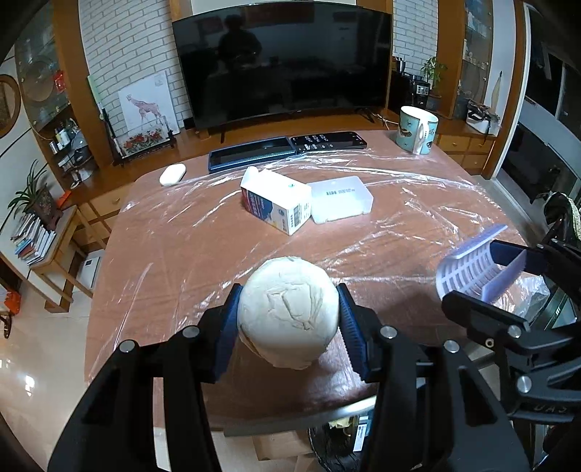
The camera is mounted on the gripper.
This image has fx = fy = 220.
depth to the crumpled white paper ball at 287,309: 9.9 cm.
the tablet at 251,153 distance from lens: 37.6 cm.
the remote at 327,140 depth from viewpoint: 40.6 cm.
camera depth of the white case at 173,174: 36.1 cm.
camera-to-mug at 418,129 distance: 34.1 cm.
depth order the wooden table at 182,254 vs pixel 177,143 - farther: Pixel 177,143.
